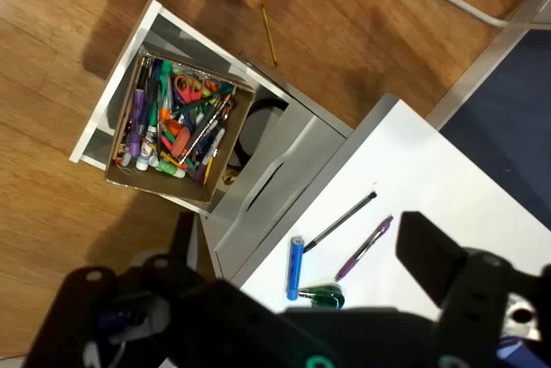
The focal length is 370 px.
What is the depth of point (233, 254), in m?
0.68
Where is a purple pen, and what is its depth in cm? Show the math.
Position in the image: (363, 249)
Edges: (335, 279), (392, 216)
Size in the image = √((392 − 335)² + (279 − 216)²) = 85 px
Actual size ≈ 13.9 cm
Depth = focal length × actual size ÷ size in the image = 370 × 13.9 ÷ 85 = 60.5 cm
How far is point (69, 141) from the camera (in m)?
1.17
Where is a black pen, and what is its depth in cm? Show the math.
Position in the image: (341, 221)
Edges: (303, 251), (375, 193)
Size in the image = √((375 − 303)² + (251 − 193)²) = 92 px
Actual size ≈ 13.6 cm
Depth = focal length × actual size ÷ size in the image = 370 × 13.6 ÷ 92 = 54.7 cm
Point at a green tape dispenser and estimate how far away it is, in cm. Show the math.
Position in the image: (326, 295)
Edges: (298, 295), (343, 295)
Size in the image = 343 − 298 = 45 px
Actual size ≈ 7.5 cm
Depth = focal length × actual size ÷ size in the image = 370 × 7.5 ÷ 45 = 61.7 cm
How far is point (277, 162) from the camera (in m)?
0.69
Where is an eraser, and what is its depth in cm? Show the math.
Position in the image: (180, 142)
Edges: (173, 156), (188, 127)
Size in the image = √((188 − 173)² + (156 − 127)²) = 33 px
Actual size ≈ 5.9 cm
Depth = focal length × actual size ÷ size in the image = 370 × 5.9 ÷ 33 = 66.2 cm
